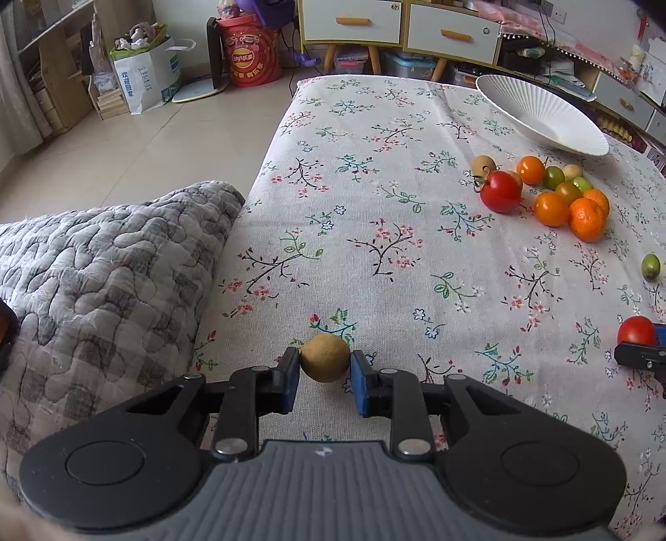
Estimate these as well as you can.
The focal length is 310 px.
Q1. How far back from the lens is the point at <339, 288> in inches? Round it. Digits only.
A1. 8

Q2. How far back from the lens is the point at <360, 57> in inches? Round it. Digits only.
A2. 39

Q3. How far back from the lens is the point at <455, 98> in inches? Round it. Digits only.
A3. 14

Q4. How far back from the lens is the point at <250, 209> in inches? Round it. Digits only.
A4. 10

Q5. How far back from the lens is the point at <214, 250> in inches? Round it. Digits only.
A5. 8

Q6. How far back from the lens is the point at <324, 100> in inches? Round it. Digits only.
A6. 14

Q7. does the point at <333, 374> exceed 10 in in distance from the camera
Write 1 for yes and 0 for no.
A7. 0

